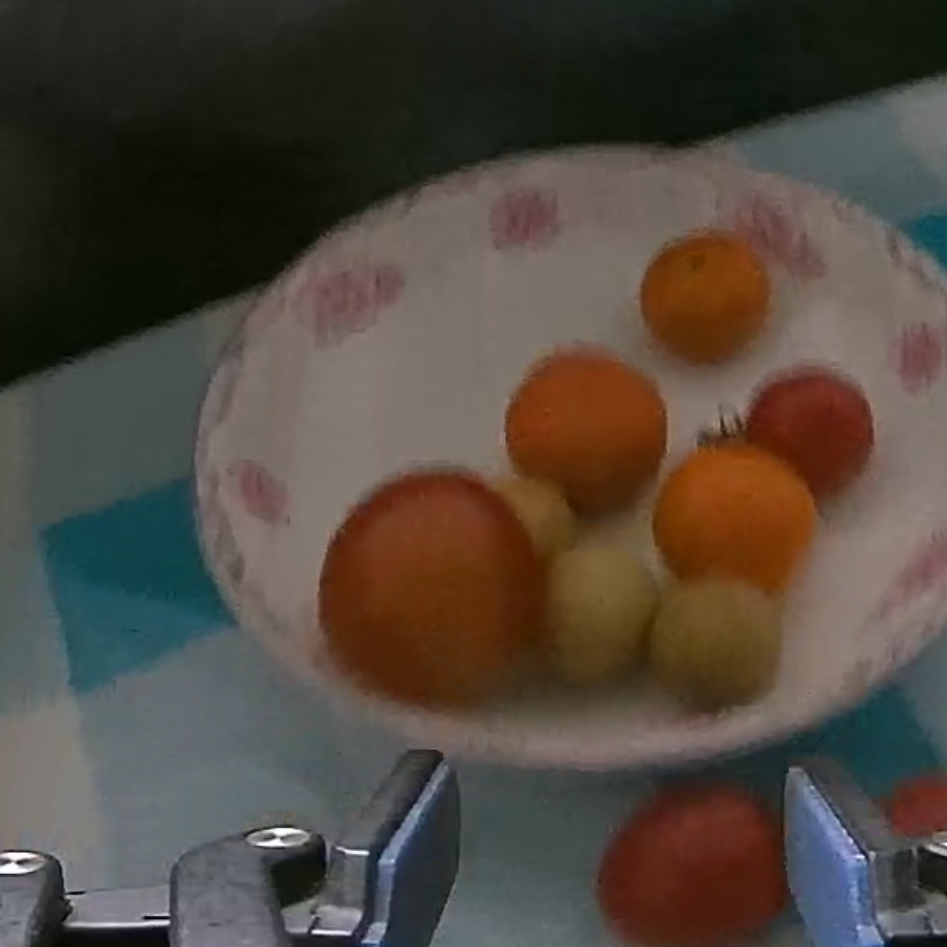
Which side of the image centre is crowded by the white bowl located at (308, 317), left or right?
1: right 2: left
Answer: 2
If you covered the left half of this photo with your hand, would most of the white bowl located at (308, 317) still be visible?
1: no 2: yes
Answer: 1
